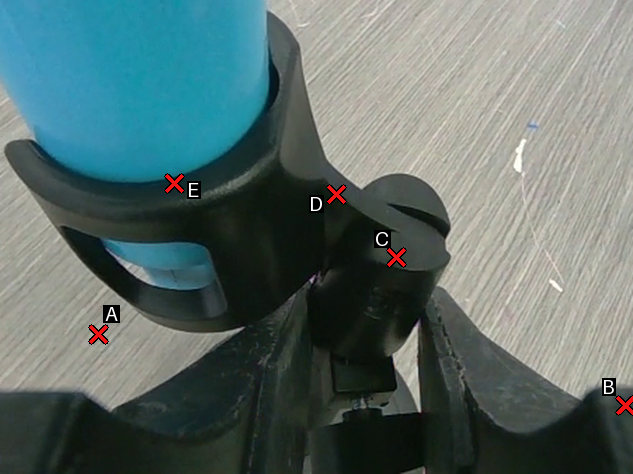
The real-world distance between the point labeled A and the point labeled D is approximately 21 cm.
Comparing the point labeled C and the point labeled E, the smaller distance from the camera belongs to the point labeled E.
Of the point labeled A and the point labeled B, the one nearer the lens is the point labeled B.
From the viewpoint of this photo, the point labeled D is 10 cm away.
